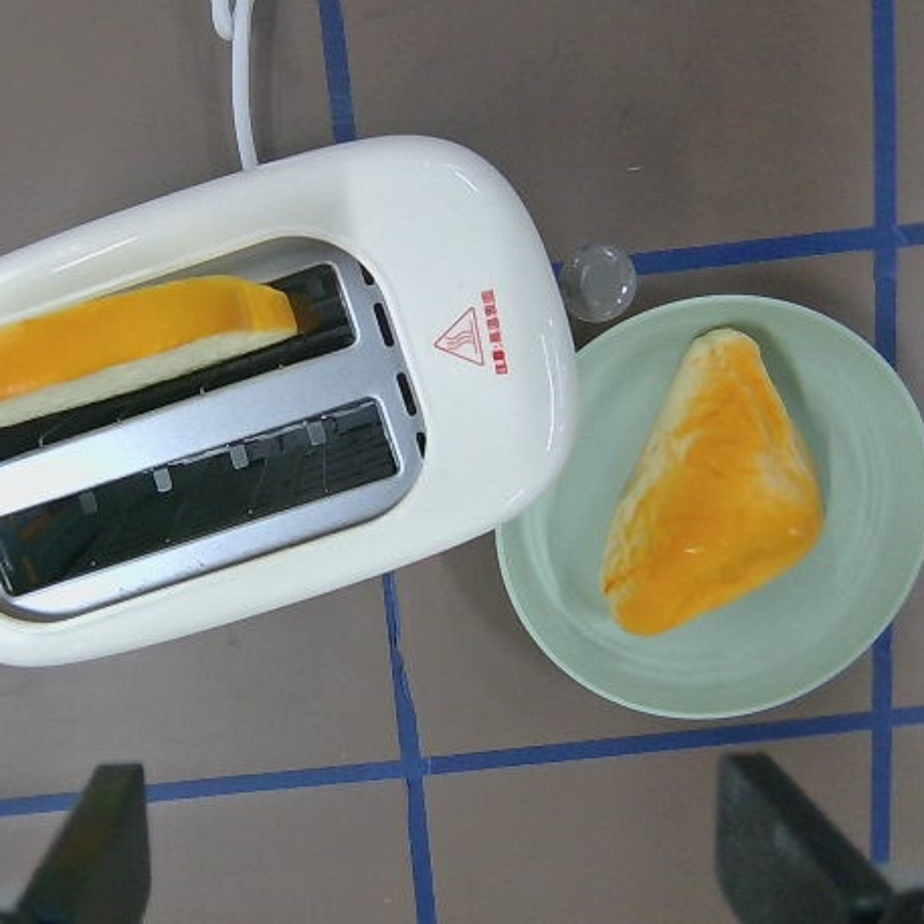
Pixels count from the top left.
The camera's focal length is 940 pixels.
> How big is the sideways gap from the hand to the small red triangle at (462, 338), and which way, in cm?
Best guess: 1.8 centimetres right.
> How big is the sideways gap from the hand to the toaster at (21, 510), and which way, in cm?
For the toaster at (21, 510): 11.6 centimetres left.
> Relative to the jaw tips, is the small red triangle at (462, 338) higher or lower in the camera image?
In the camera image, the small red triangle at (462, 338) appears higher than the jaw tips.
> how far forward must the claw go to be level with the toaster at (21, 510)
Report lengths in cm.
13.4 centimetres ahead.
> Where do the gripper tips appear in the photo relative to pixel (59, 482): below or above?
In the photo, the gripper tips are below pixel (59, 482).
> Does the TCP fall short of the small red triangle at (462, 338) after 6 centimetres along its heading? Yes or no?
yes
